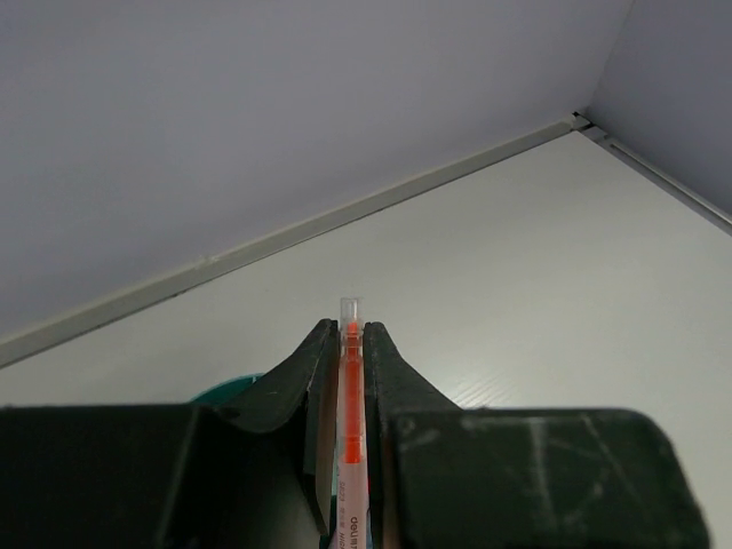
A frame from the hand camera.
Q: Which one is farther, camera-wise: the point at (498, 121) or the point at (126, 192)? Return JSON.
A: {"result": "point at (498, 121)"}
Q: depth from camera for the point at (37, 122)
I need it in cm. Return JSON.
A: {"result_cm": 30.0}
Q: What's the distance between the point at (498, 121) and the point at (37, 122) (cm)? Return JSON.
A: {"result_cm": 47.0}
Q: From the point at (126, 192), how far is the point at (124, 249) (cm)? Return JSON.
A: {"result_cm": 6.3}
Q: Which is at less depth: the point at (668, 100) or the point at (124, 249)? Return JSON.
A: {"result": "point at (124, 249)"}
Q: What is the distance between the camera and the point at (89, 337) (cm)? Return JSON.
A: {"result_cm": 38.8}
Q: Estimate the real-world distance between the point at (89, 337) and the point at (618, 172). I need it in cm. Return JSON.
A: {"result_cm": 59.1}
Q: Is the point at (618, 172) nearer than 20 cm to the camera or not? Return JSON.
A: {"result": false}
